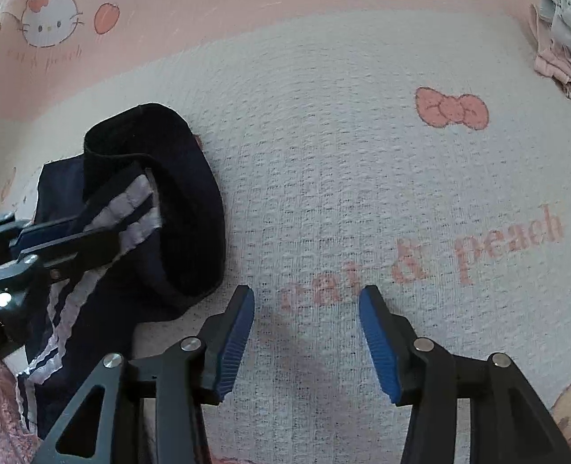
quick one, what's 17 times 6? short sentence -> 17 times 6 is 102.
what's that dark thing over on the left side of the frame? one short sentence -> It's a folded piece of black fabric with white stripes.
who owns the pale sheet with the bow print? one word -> Unknown
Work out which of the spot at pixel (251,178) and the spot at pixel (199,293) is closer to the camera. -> spot at pixel (199,293)
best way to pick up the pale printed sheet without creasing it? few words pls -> Pinch an edge lightly, lift slowly.
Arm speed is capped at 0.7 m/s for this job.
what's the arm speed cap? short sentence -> The arm speed is capped at 0.7 m/s.
